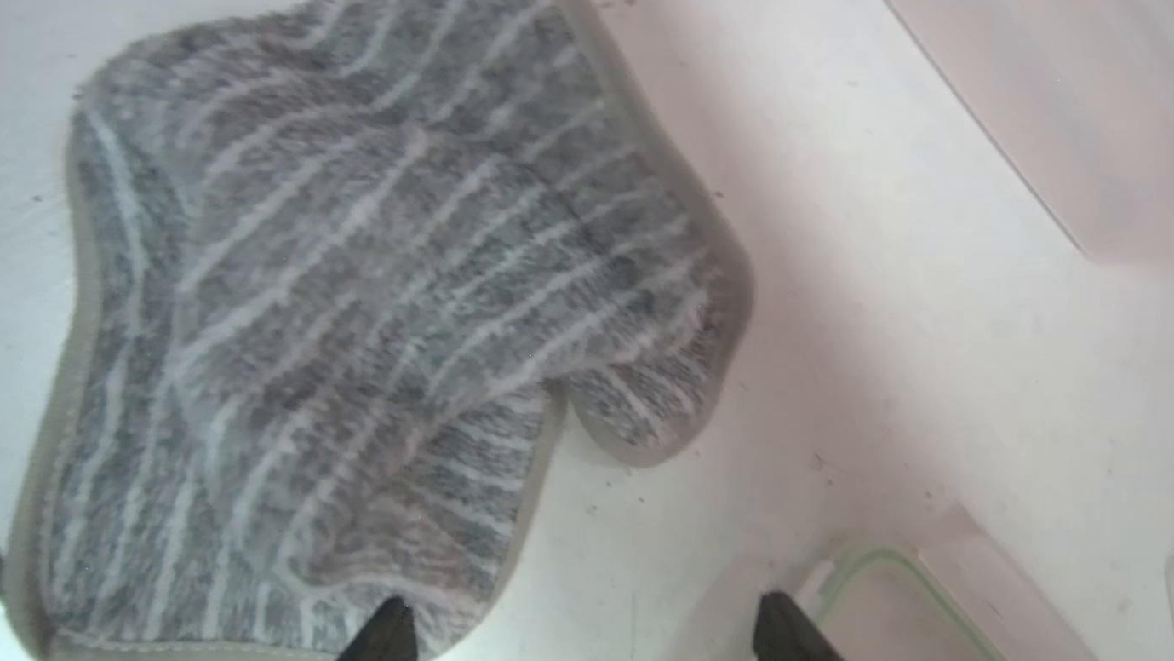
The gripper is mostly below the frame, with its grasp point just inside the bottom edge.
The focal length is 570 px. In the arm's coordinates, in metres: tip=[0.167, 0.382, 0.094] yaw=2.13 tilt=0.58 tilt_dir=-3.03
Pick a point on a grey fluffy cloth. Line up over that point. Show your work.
Grey fluffy cloth: pixel (397, 227)
Spot straight below the gripper: (514, 504)
Error right in the picture ≈ -0.033 m
Error up in the picture ≈ 0.068 m
Picture right, in the arm's axes = (cos(yaw), sin(yaw)) = (cos(2.13), sin(2.13)) = (-0.531, 0.848)
Picture up, in the arm's axes = (-sin(yaw), cos(yaw)) = (-0.848, -0.531)
Move = error right · picture right + error up · picture up = -0.033 · (-0.531, 0.848) + 0.068 · (-0.848, -0.531) = (-0.040, -0.064) m
Goal = tip + move = (0.167, 0.382) + (-0.040, -0.064) = (0.127, 0.318) m
Distance to move = √((-0.040)² + (-0.064)²) = 0.075 m
Lined up to begin with (within 0.02 m)? 0.075 ≥ 0.02, so no
